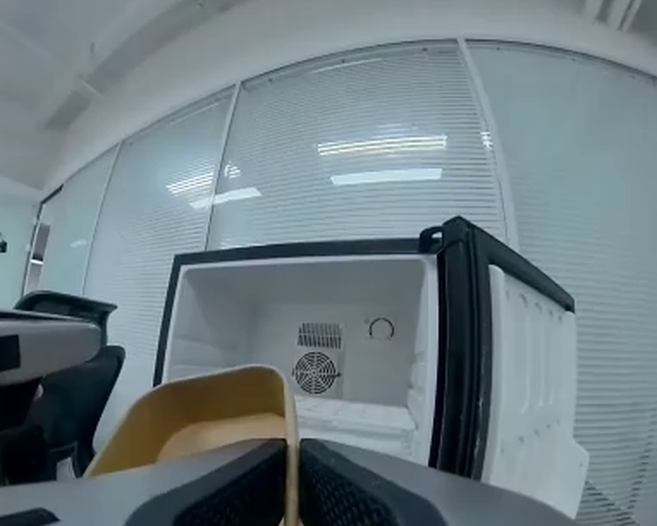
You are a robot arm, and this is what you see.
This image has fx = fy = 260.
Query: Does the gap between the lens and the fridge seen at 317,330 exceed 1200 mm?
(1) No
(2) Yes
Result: 1
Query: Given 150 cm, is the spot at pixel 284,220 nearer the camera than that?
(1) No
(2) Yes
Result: 2
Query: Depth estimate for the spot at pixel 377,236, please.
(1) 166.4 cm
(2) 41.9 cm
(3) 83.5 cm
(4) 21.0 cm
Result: 3
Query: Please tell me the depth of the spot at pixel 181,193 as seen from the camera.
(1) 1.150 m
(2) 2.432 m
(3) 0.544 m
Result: 1
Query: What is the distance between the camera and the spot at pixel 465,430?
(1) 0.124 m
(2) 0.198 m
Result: 2
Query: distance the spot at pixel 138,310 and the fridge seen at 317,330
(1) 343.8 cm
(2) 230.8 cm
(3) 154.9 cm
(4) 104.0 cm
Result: 4
